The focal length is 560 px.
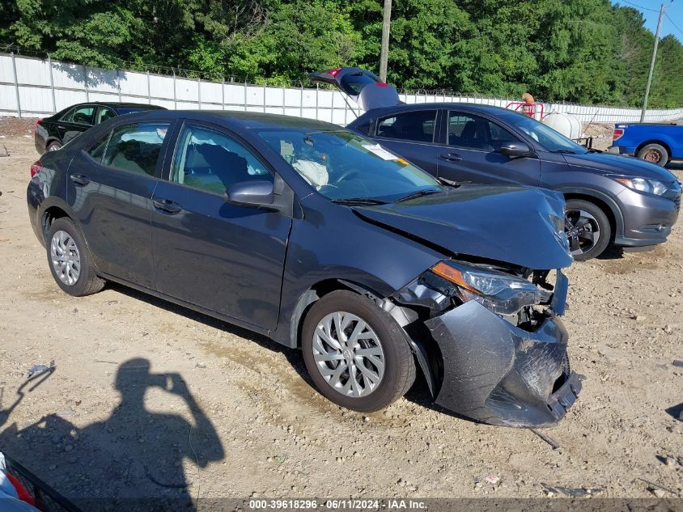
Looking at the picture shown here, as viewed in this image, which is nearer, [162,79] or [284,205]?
[284,205]

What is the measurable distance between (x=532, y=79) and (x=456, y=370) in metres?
53.0

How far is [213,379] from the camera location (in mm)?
3768

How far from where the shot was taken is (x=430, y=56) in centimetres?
3856

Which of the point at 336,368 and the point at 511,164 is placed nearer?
the point at 336,368

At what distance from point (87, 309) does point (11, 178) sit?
763 centimetres

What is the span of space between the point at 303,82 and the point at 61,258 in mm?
28649

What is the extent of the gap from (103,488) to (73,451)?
14.8 inches

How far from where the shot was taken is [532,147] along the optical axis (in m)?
6.82

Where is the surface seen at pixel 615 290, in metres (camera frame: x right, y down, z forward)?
(2.88, 0.37, 5.92)

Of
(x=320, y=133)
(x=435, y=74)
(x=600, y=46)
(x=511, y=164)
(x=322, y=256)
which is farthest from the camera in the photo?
(x=600, y=46)

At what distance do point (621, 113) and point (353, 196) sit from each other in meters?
67.7

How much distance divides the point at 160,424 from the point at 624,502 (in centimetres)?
248

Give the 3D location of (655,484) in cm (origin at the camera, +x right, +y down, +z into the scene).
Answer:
(160, 117, 288)

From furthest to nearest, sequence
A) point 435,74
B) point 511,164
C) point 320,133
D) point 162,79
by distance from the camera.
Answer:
point 435,74
point 162,79
point 511,164
point 320,133

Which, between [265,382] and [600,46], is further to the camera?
[600,46]

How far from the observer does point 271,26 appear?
30.2m

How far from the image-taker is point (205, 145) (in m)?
4.13

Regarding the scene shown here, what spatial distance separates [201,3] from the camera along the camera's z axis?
2886cm

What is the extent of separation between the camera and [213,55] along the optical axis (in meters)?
30.0

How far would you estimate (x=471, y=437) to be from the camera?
3.28 m

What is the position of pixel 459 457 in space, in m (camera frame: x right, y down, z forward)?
(0.64, 1.10, 3.08)

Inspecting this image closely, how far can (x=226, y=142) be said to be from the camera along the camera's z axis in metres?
4.02
